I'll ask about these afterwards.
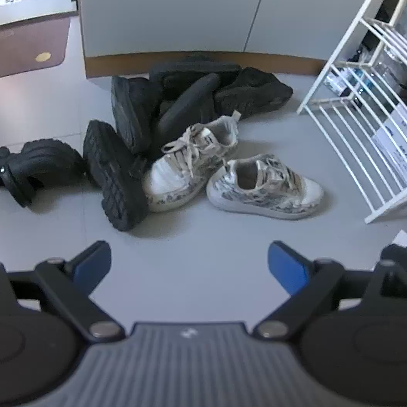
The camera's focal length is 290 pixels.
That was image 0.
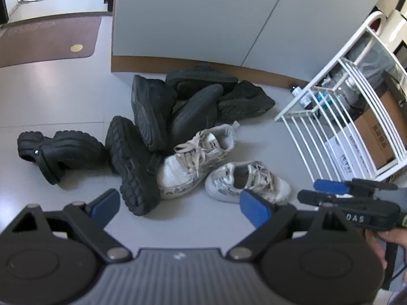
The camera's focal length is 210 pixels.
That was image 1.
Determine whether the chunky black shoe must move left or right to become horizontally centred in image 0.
right
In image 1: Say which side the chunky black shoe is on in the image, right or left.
left
